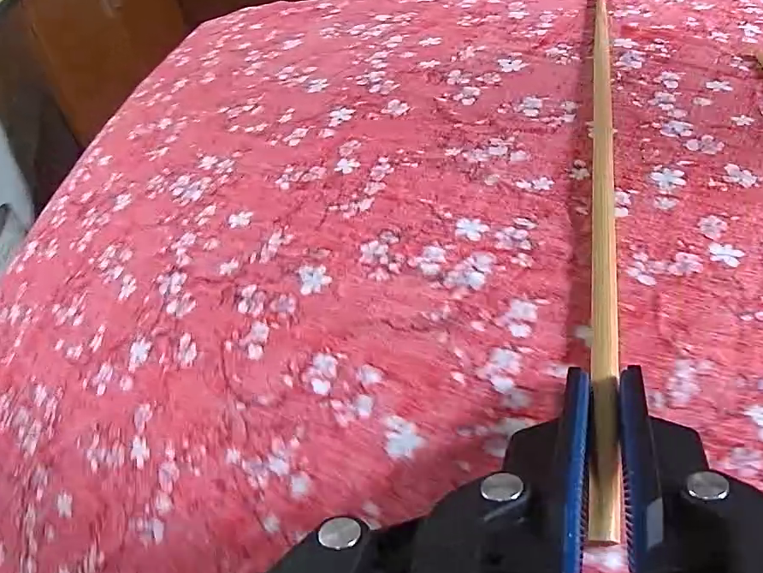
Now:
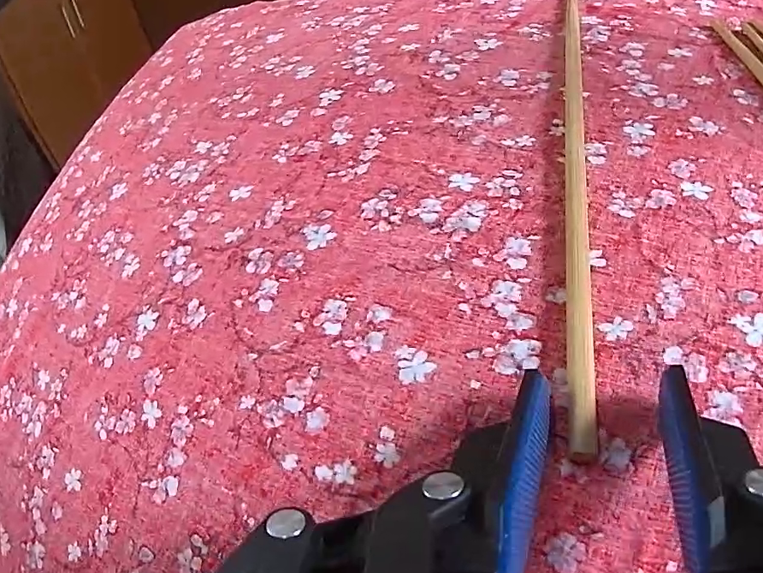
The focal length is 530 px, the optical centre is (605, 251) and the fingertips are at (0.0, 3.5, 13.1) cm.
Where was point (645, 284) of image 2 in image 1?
[657, 366]
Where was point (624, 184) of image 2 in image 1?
[646, 243]
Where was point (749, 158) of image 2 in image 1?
out of view
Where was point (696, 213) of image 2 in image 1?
[724, 283]
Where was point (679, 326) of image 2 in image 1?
[687, 416]
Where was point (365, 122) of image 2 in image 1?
[374, 148]
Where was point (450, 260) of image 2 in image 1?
[448, 321]
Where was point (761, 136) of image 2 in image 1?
out of view
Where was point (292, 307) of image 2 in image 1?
[281, 358]
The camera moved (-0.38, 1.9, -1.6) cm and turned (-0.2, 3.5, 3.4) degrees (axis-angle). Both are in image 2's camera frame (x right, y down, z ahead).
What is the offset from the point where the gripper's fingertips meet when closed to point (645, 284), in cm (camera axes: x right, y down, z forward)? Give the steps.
Same point in image 1: (657, 366)
Lens distortion: small
With the camera's turn undone = (657, 366) rotated by (0.2, -3.5, -3.4) degrees = (631, 361)
Parallax in y = 361 - 284 = 77 px
Pixels from centre = 361 - 251 = 110 px
Depth = (focal length × move down - pixels from centre × move ahead) / parallax = (530 × 1.9 - 110 × (-1.6)) / 77 = (1007 - (-176)) / 77 = 1183 / 77 = 15.4 cm
Right of the camera = (x - centre x) × depth / focal length = (645 - 605) × 15.4 / 530 = 1.2 cm
Down from the camera = (y - centre y) × depth / focal length = (284 - 251) × 15.4 / 530 = 1.0 cm
From the fingertips = (right, down, depth) - fingertips = (1.2, 1.0, 15.4) - (0.0, 3.5, 13.1) = (1.2, -2.5, 2.3) cm
Between the fingers? no
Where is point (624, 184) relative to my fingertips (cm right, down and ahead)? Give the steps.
Same point in image 1: (646, 243)
Lens distortion: small
With the camera's turn undone = (646, 243) rotated by (0.2, -3.5, -3.4) degrees = (613, 240)
Parallax in y = 240 - 184 = 56 px
Pixels from centre = 240 - 251 = -11 px
Depth = (focal length × move down - pixels from centre × move ahead) / parallax = (530 × 1.9 - (-11) × (-1.6)) / 56 = (1007 - 17.6) / 56 = 989.4 / 56 = 17.7 cm
Right of the camera = (x - centre x) × depth / focal length = (624 - 605) × 17.7 / 530 = 0.6 cm
Down from the camera = (y - centre y) × depth / focal length = (184 - 251) × 17.7 / 530 = -2.2 cm
From the fingertips = (right, down, depth) - fingertips = (0.6, -2.2, 17.7) - (0.0, 3.5, 13.1) = (0.6, -5.7, 4.6) cm
Between the fingers? no
